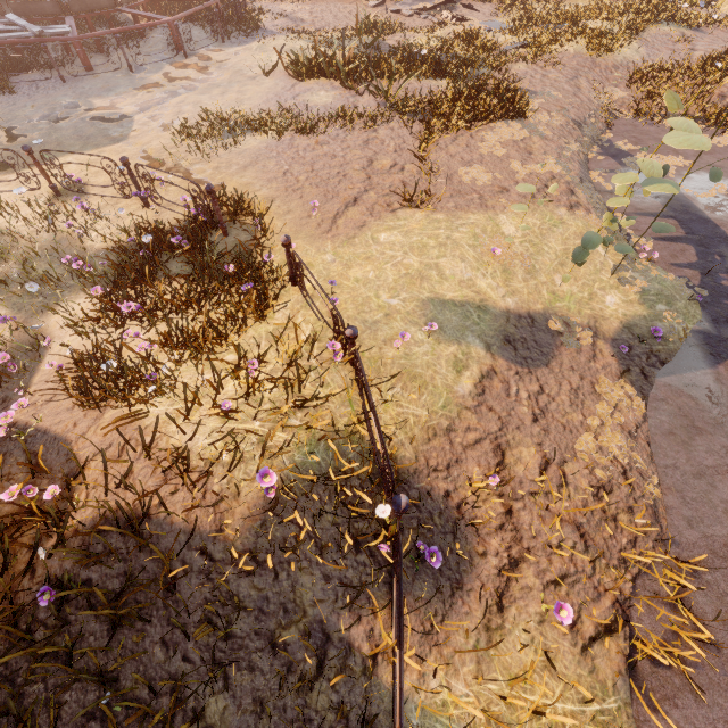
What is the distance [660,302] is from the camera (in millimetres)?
6340

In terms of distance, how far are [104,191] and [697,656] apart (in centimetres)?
1168

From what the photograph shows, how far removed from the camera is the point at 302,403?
164 inches

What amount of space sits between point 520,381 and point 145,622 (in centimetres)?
504

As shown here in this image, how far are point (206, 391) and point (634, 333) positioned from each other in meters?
6.55

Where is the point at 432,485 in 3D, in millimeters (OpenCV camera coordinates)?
(840, 1479, 4445)

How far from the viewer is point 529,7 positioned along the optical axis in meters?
17.1

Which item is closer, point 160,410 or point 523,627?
point 523,627

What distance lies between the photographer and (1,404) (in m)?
4.99

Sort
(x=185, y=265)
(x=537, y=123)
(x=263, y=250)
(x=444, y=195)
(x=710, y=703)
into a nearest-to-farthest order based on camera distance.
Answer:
(x=710, y=703)
(x=185, y=265)
(x=263, y=250)
(x=444, y=195)
(x=537, y=123)

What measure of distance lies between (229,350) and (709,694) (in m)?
6.29

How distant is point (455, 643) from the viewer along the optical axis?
11.3 feet

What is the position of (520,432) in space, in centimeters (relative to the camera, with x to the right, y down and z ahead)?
(206, 91, 480)

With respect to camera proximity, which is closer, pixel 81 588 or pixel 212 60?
pixel 81 588

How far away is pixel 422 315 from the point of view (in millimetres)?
5594

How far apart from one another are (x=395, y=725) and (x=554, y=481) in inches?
117

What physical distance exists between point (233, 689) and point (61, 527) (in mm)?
2082

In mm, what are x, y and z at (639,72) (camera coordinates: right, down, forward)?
(8887, -9400, 11727)

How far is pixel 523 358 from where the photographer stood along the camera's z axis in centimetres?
552

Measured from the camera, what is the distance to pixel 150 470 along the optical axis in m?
3.68

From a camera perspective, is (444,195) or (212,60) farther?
(212,60)

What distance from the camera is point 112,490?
3.44 m

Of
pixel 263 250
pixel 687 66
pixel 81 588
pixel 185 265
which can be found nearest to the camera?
pixel 81 588
